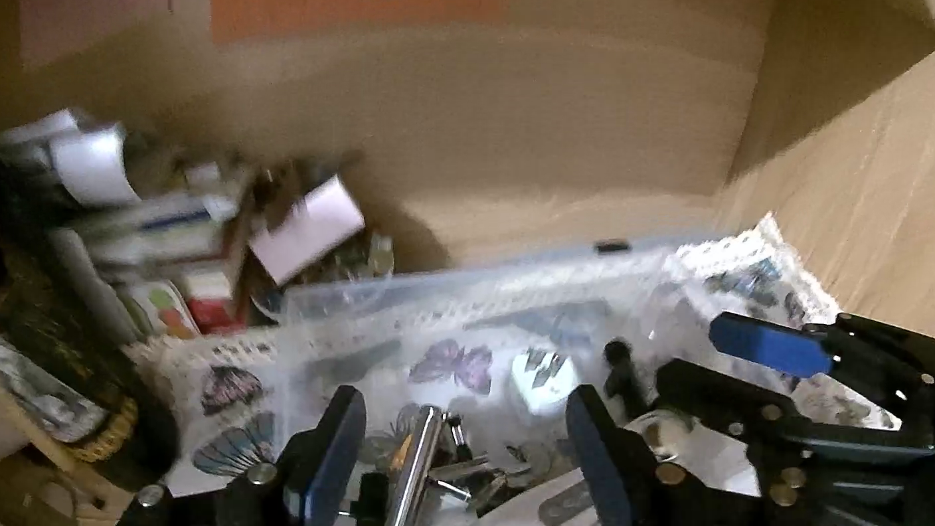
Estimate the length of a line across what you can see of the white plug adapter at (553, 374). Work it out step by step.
Physical size ≈ 3.8 cm
Endpoints: (518, 392), (574, 364)
Apparent size = √((574 - 518)² + (392 - 364)²) = 63 px
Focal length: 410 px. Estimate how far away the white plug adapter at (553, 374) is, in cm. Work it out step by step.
Distance = focal length × physical size / apparent size = 410 × 3.8 / 63 = 24.7 cm
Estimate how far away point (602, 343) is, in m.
0.294
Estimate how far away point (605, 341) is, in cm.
29.5
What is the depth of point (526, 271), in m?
0.322
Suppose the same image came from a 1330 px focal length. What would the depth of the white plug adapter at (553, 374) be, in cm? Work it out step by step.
Distance = focal length × physical size / apparent size = 1330 × 3.8 / 63 = 80.2 cm
